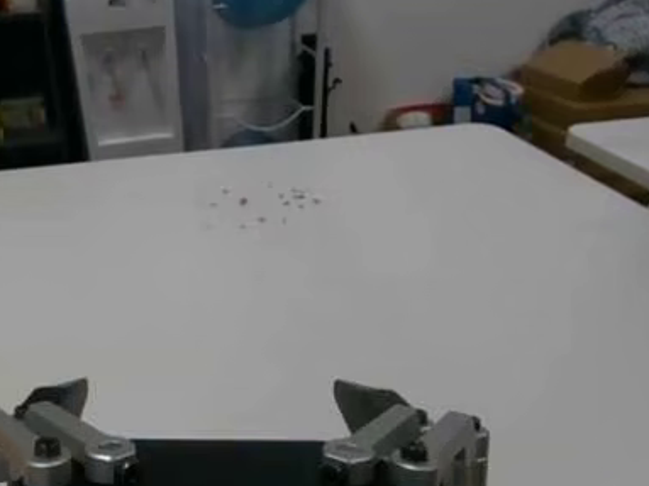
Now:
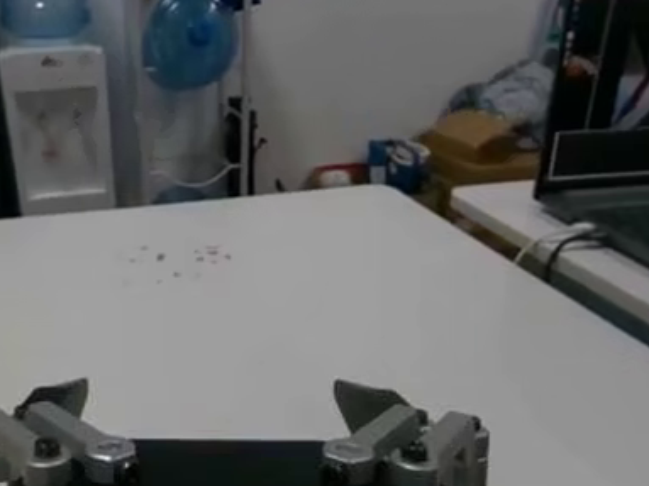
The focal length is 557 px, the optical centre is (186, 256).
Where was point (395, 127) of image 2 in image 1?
[482, 65]
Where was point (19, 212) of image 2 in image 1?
[87, 157]
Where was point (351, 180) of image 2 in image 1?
[432, 121]
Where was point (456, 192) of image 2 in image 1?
[573, 130]
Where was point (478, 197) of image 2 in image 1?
[601, 135]
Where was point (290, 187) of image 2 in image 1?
[365, 129]
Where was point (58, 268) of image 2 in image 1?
[138, 213]
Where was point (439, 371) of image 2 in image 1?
[566, 329]
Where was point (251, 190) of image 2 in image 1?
[324, 133]
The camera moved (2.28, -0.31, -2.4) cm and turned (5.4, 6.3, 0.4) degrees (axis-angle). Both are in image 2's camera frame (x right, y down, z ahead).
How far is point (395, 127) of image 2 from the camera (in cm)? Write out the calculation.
Match in image 1: (482, 65)
Lens distortion: small
Corrected for the turn = (482, 65) rotated by (-5.4, -6.3, -0.4) degrees = (400, 128)
Parallax in x = 400 - 395 = 5 px, too small to triangulate
Estimated depth ≈ 228.1 cm
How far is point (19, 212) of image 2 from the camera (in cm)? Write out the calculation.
Match in image 1: (87, 157)
Lens distortion: small
Corrected for the turn = (87, 157) rotated by (-5.4, -6.3, -0.4) degrees = (23, 210)
Parallax in x = 23 - 19 = 4 px, too small to triangulate
Estimated depth ≈ 174.4 cm
